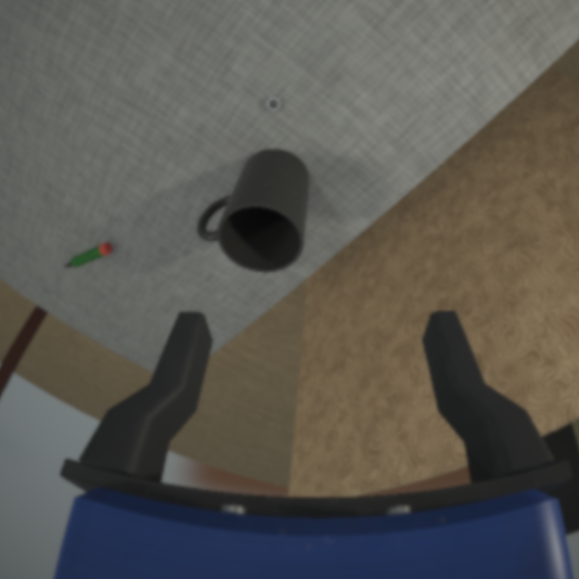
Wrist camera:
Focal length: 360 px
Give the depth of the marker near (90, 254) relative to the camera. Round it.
46 centimeters.
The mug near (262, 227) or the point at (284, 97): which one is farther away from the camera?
The mug near (262, 227).
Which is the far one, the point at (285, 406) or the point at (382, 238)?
The point at (285, 406).
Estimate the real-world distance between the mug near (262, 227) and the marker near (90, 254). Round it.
28 centimeters.
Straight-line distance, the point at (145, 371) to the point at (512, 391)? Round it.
262 centimeters.
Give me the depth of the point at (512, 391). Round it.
47 centimeters.
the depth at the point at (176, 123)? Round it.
33 centimeters.
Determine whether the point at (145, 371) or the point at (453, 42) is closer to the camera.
The point at (453, 42).
